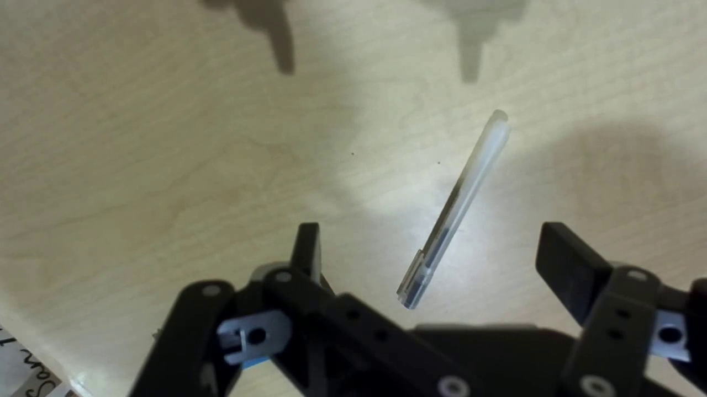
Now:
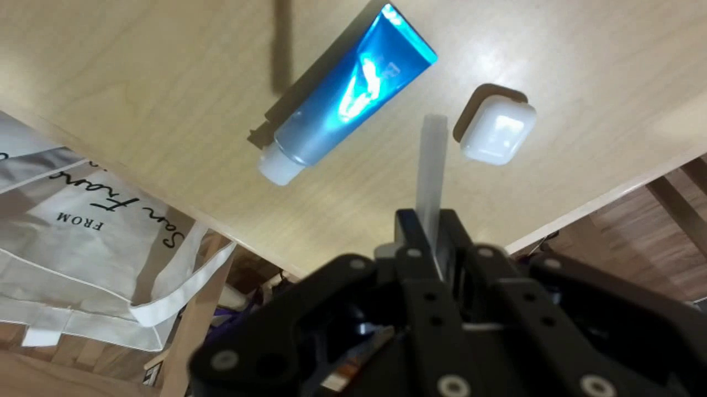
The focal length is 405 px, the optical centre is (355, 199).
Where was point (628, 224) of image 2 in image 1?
out of view
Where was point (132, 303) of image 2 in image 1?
out of view
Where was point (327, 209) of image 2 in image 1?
out of view
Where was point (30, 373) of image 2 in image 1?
out of view
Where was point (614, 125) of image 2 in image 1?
out of view
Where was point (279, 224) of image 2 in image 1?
out of view
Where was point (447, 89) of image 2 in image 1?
hidden
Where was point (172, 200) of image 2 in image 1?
[52, 364]
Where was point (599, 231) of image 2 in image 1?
out of view
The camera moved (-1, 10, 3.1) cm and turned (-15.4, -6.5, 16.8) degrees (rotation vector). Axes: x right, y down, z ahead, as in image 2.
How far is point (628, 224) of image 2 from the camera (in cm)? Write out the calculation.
In image 1: out of view, so can't triangulate
Depth ≈ 163.3 cm
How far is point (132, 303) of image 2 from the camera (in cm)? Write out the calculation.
In image 1: out of view, so can't triangulate
Depth ≈ 37.5 cm
